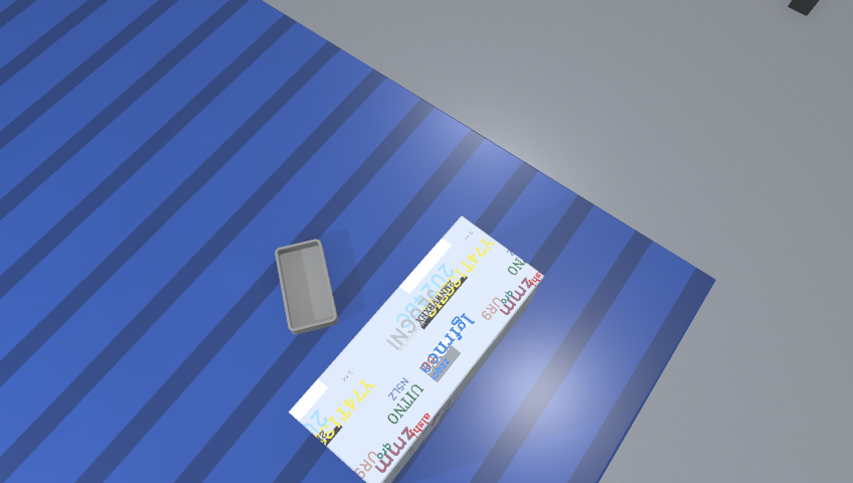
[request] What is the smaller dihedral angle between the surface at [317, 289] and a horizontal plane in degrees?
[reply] 0
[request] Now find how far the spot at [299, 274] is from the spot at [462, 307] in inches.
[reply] 5.5
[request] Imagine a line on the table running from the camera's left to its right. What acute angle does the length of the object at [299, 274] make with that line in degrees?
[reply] 75
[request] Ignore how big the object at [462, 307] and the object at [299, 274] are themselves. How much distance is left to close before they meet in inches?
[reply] 1.3
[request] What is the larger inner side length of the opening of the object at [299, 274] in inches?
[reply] 2.4
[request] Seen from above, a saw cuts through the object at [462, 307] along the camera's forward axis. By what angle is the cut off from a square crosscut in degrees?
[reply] 51
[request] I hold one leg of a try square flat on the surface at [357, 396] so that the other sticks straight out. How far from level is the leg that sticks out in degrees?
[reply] 90
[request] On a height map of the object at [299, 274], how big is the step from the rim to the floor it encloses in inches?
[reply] 0.3
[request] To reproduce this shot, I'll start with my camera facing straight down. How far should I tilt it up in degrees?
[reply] 23
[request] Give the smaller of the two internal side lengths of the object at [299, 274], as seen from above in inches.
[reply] 1.2
